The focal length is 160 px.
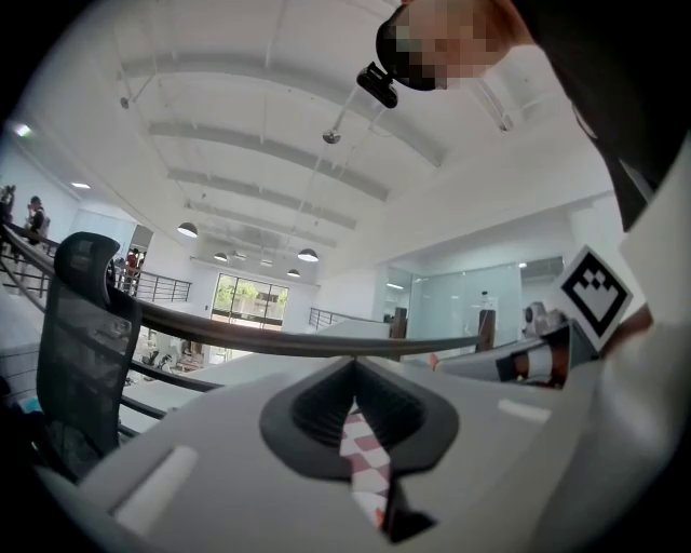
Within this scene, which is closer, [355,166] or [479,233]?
[479,233]

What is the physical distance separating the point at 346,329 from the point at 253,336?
1798 millimetres

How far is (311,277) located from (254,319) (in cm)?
267.2

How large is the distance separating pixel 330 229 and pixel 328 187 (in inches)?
65.71

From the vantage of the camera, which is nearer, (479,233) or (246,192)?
(479,233)

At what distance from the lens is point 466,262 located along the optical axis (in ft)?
9.93

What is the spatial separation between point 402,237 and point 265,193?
135.47 inches

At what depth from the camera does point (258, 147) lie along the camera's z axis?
228.1cm

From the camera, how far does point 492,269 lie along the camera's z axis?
280.5cm

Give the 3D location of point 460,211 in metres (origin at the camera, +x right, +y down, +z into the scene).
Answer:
(1.489, -0.876, 1.867)

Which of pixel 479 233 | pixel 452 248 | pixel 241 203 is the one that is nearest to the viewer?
pixel 479 233

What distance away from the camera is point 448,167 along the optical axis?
6.794 ft

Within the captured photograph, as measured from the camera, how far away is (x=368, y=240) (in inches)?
154.86

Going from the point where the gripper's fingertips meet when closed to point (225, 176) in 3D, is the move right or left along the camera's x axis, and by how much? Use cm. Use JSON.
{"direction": "left", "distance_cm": 301.0}

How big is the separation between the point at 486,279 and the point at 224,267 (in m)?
7.98

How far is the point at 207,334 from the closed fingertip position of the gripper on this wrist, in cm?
53.9

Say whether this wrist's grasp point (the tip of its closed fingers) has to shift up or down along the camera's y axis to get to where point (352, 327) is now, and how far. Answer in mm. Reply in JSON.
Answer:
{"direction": "down", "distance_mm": 668}

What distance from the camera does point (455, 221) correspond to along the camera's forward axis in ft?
6.36

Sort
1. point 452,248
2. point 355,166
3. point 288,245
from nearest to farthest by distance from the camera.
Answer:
point 452,248 < point 355,166 < point 288,245

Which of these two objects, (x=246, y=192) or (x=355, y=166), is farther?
(x=246, y=192)

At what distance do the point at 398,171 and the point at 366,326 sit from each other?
9.279 feet

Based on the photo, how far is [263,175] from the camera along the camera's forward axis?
10.060ft

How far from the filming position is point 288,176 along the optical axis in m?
3.10

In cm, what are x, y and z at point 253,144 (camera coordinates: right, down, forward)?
(-175.4, -240.6, 223.2)

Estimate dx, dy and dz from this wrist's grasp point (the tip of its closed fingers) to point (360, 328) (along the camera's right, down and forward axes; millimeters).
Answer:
(141, 701, 2155)

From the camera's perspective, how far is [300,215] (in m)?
4.29

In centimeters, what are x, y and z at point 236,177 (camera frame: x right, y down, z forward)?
(-268.3, -235.2, 309.0)
